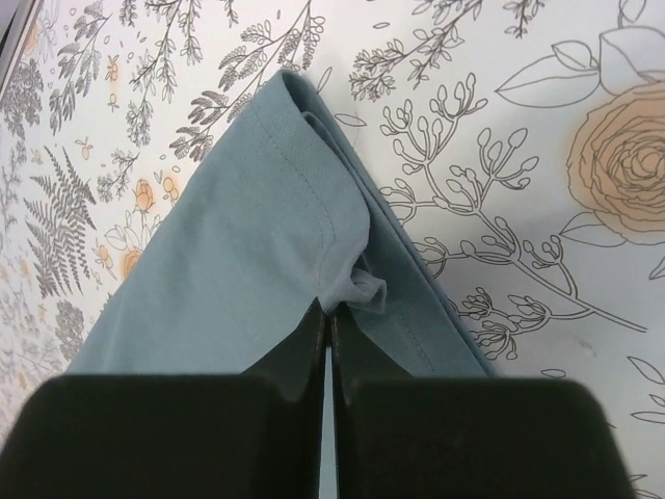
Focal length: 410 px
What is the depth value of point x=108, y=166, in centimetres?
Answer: 25cm.
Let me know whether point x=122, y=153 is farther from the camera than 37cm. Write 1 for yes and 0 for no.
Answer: 0
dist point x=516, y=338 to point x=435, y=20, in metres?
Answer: 0.10m.
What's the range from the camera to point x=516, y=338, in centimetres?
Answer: 13cm.
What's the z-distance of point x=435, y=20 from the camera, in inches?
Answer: 5in.
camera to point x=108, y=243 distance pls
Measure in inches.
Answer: 11in.
